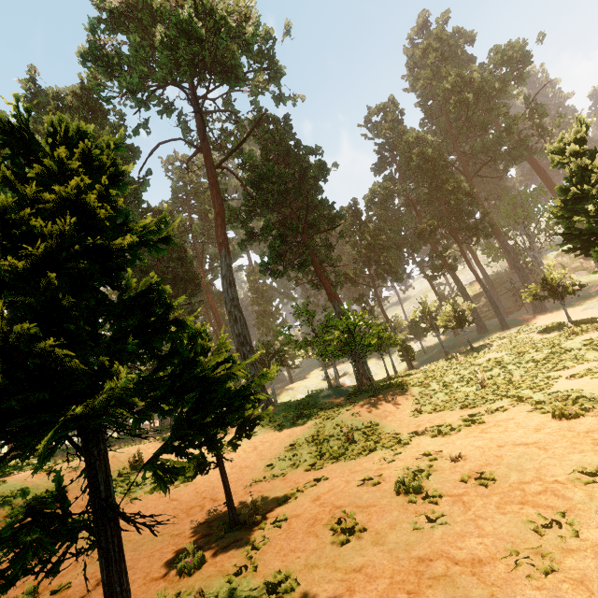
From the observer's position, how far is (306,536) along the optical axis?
6930mm

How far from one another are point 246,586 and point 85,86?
42.3 m

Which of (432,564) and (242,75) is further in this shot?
(242,75)

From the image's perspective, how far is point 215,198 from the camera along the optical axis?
28.2 m

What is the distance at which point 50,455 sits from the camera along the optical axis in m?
3.92

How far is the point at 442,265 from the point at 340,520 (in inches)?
1441

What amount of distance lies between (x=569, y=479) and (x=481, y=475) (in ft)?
5.34

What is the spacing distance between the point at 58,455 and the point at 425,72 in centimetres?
6030

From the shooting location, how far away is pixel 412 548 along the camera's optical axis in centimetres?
553

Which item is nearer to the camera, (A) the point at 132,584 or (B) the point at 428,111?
(A) the point at 132,584

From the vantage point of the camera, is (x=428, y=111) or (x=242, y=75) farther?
(x=428, y=111)

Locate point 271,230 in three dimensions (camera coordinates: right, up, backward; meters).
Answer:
(-2.28, 5.67, -24.69)

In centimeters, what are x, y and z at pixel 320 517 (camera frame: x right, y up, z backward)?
(56, -555, -760)

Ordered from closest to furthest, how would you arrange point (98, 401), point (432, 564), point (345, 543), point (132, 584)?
1. point (98, 401)
2. point (432, 564)
3. point (345, 543)
4. point (132, 584)

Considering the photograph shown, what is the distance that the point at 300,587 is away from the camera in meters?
5.43

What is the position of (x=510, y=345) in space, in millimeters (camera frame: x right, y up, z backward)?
(16036, -3505, -22656)

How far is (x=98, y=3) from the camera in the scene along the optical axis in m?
26.9

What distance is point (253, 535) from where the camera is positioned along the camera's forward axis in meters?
7.73

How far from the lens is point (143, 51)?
24.3 meters

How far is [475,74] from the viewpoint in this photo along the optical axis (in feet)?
125

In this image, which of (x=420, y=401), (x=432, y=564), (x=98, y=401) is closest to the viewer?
(x=98, y=401)

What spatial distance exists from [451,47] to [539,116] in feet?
51.3

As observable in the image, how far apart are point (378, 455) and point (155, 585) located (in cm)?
723
